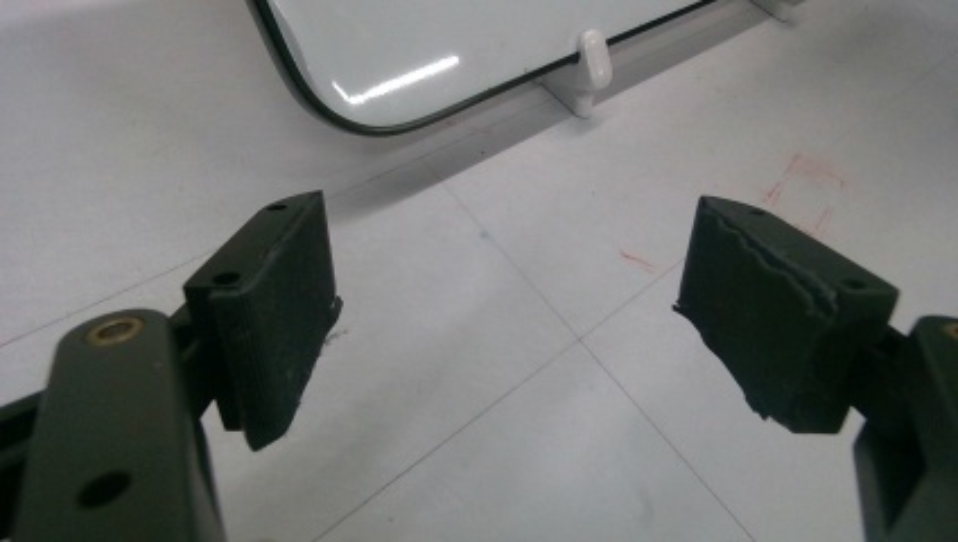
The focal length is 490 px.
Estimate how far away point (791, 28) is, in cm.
28.4
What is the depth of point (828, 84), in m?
0.26
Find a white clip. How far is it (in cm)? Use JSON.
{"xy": [572, 84], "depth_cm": 20.6}
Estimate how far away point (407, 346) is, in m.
0.15
